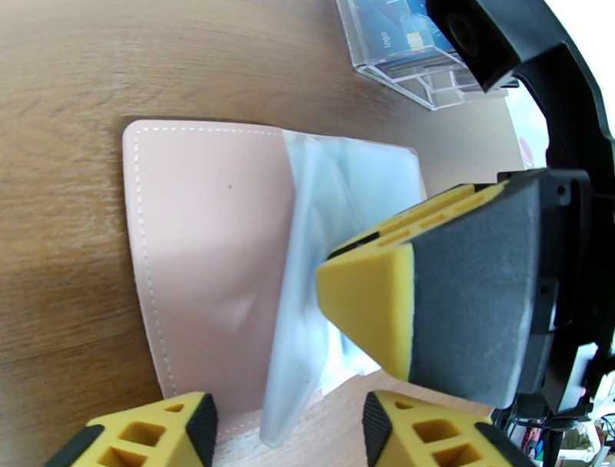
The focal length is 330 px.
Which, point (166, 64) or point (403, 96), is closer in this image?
point (166, 64)

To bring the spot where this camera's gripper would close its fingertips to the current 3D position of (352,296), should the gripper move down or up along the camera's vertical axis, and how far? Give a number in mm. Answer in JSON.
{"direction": "up", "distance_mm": 34}

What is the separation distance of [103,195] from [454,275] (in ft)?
0.30

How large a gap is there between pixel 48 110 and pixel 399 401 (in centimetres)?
13.3

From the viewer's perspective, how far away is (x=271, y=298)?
111mm

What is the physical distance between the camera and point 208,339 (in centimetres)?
9.6

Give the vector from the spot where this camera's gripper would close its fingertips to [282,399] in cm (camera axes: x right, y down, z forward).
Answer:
(-0.6, 0.9, 1.7)

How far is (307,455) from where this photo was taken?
11.4 cm

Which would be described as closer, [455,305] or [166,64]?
[455,305]

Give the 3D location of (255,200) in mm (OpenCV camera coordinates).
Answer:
(-13, -14, 110)

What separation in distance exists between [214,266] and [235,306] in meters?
0.01

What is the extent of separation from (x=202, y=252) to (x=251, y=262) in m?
0.02

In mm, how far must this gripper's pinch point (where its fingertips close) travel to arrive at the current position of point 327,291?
35

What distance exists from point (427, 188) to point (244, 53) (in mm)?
133

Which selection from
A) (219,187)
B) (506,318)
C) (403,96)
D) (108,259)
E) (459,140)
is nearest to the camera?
(506,318)

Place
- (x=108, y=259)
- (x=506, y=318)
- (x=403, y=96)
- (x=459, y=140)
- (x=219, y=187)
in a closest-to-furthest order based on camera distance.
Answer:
1. (x=506, y=318)
2. (x=108, y=259)
3. (x=219, y=187)
4. (x=403, y=96)
5. (x=459, y=140)

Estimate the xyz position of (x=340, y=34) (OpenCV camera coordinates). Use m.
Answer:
(0.027, -0.117, 0.152)

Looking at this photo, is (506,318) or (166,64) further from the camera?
(166,64)

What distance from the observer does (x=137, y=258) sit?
84 mm

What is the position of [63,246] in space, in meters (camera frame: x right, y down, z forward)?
(-0.063, 0.001, 0.071)

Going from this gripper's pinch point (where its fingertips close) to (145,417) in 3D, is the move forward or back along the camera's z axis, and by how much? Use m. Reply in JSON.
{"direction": "back", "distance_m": 0.021}

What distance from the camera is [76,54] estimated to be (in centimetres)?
7.2

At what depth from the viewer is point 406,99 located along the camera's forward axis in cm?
18.4

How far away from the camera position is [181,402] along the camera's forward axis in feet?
0.26

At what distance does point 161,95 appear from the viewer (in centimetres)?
9.1

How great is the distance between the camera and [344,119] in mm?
143
